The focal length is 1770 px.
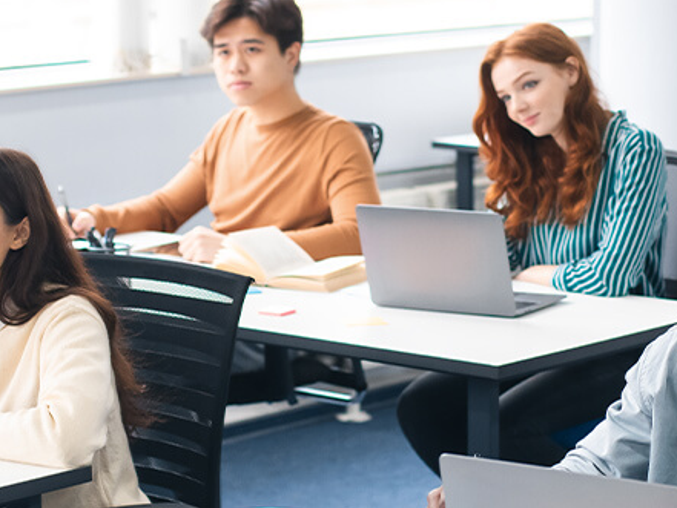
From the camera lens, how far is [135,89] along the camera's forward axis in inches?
189

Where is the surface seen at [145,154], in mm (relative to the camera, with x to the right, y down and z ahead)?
(-528, -273, 4857)

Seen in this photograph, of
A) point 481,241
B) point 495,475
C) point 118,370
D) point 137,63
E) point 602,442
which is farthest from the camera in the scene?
point 137,63

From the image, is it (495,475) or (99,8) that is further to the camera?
(99,8)

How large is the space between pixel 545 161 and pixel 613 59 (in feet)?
4.86

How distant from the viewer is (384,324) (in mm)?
3165

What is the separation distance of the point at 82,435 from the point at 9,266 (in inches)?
13.2

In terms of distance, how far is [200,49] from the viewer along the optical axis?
4905mm

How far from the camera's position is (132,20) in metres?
4.82

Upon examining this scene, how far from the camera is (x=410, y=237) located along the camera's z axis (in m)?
3.20

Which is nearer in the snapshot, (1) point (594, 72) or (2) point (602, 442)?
(2) point (602, 442)

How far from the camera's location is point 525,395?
3.23 meters

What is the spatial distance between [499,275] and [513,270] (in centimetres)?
58

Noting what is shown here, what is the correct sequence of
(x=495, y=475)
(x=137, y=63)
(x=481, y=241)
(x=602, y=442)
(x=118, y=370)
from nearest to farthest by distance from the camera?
(x=495, y=475) → (x=602, y=442) → (x=118, y=370) → (x=481, y=241) → (x=137, y=63)

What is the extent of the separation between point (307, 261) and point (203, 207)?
89 centimetres

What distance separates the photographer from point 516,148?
3678mm

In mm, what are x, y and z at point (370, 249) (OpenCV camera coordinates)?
(60, -9, 3289)

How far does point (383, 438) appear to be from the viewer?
4780mm

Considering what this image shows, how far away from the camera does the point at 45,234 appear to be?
98.4 inches

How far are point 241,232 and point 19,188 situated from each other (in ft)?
4.18

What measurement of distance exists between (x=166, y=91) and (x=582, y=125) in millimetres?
1659

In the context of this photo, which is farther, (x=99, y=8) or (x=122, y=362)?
(x=99, y=8)

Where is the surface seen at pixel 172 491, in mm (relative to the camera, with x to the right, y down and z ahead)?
(-248, 356, 2657)
